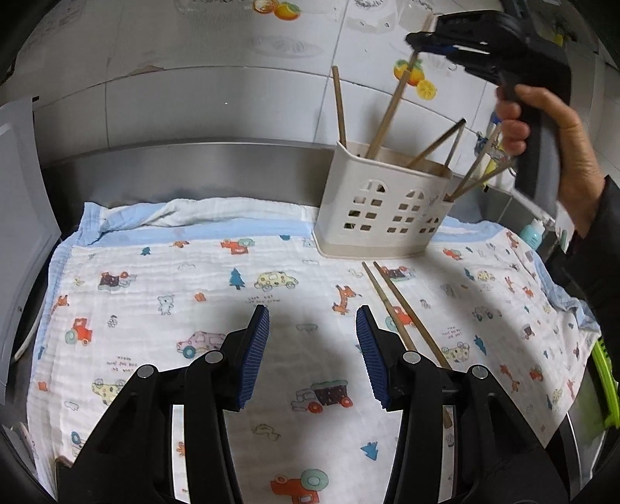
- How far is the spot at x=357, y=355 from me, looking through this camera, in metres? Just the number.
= 0.219
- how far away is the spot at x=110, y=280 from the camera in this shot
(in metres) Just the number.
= 0.208
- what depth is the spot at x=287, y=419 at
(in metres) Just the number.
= 0.160
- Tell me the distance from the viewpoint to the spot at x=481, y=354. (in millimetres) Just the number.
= 235
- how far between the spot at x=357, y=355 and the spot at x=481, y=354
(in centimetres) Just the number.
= 18.1
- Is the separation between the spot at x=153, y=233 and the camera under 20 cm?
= no
